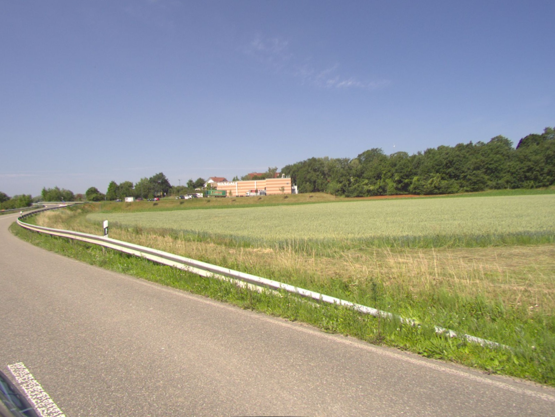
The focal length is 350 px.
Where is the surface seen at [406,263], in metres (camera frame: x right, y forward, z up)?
(4.81, 12.98, -1.98)

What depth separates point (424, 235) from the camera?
1712 centimetres

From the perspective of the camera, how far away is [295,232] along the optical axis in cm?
1921

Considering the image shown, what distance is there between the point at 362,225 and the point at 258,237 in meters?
8.53

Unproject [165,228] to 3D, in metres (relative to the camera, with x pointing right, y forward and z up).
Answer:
(-8.67, 26.58, -1.49)

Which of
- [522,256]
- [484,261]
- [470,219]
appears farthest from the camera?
[470,219]

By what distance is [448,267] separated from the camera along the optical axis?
11973mm

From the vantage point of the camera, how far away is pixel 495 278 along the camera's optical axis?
32.3 ft

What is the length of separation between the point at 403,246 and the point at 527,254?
471 centimetres

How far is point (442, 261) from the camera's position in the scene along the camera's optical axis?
13.2 m

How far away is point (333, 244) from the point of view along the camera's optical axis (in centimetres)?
1605

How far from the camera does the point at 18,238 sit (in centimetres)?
2181

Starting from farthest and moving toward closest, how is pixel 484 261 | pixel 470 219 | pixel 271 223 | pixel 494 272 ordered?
pixel 271 223, pixel 470 219, pixel 484 261, pixel 494 272

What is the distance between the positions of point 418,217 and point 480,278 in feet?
61.1

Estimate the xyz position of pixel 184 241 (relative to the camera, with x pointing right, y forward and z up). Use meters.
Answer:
(-5.87, 21.76, -2.02)

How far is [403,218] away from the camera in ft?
89.8

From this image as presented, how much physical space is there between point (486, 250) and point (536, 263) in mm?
3598

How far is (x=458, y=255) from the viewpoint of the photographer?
1457cm

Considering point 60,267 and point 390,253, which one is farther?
point 390,253

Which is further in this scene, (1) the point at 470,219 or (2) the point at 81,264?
(1) the point at 470,219

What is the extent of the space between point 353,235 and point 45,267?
12671 mm

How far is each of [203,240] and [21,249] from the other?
8.76m
